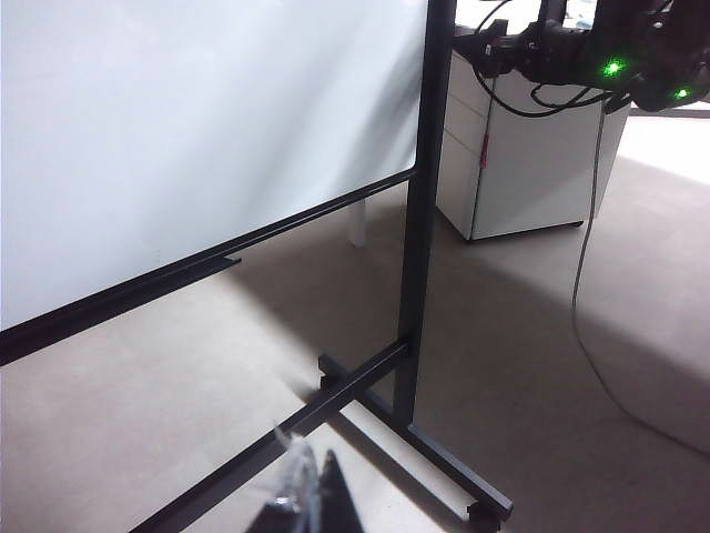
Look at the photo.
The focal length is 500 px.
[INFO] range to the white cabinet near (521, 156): 1.59 meters.
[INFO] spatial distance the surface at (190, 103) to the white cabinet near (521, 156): 1.33 meters.
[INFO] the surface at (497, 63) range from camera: 0.56 meters.
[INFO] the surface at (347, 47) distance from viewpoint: 0.54 meters.
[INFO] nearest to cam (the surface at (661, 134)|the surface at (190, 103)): The surface at (190, 103).
